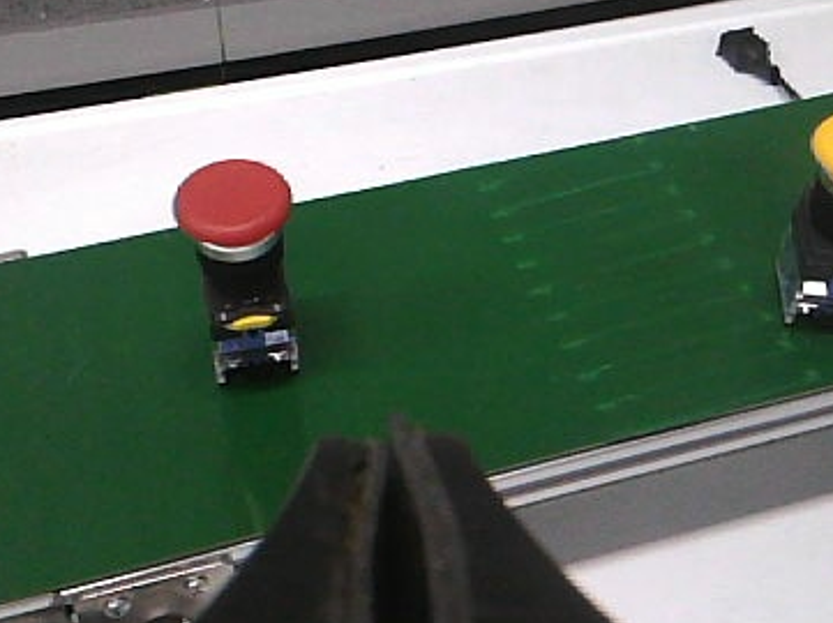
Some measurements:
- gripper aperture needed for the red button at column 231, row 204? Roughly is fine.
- approximately 36 millimeters
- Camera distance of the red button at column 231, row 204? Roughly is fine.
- approximately 360 millimeters
